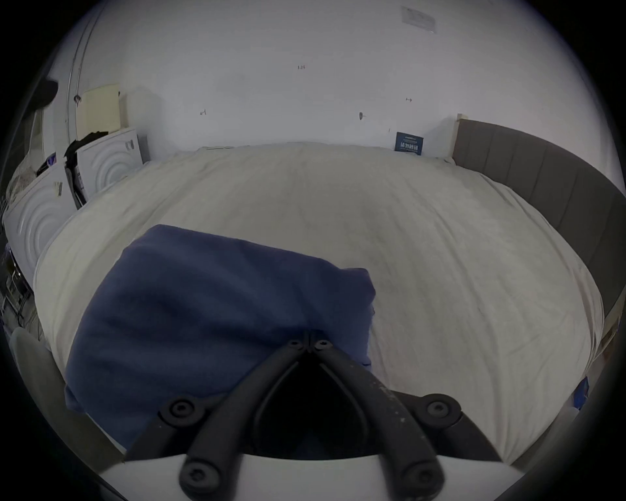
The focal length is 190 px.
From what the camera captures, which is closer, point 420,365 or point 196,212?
point 420,365

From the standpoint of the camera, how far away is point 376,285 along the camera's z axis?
6.22 inches

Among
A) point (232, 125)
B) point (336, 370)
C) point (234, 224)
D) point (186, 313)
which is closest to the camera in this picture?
point (336, 370)

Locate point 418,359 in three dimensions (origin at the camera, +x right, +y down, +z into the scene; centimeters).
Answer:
(7.5, 7.8, 10.5)

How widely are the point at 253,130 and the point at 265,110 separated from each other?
14.9 cm

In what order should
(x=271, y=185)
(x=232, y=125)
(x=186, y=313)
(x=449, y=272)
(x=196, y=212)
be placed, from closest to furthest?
1. (x=186, y=313)
2. (x=449, y=272)
3. (x=196, y=212)
4. (x=271, y=185)
5. (x=232, y=125)

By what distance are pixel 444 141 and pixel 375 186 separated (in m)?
1.033

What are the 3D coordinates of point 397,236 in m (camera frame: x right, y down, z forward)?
(0.103, -0.017, 0.212)

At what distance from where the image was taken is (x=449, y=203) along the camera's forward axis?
11.64 inches

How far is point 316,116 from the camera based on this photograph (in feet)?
2.848

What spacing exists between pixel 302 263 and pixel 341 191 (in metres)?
0.223

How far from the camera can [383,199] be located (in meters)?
0.287

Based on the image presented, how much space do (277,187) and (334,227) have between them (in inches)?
5.84

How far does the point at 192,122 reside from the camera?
87.3cm

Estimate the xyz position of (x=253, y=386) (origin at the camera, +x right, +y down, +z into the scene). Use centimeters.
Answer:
(-2.2, 5.0, 5.4)

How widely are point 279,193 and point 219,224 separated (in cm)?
11.4

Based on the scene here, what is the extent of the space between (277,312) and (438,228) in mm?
250

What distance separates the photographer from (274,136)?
3.129ft

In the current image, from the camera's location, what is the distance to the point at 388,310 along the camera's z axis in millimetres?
138

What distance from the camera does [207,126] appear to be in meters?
0.900

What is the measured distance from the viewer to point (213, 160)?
0.548 meters

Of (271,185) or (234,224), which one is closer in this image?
(234,224)

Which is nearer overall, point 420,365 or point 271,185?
point 420,365
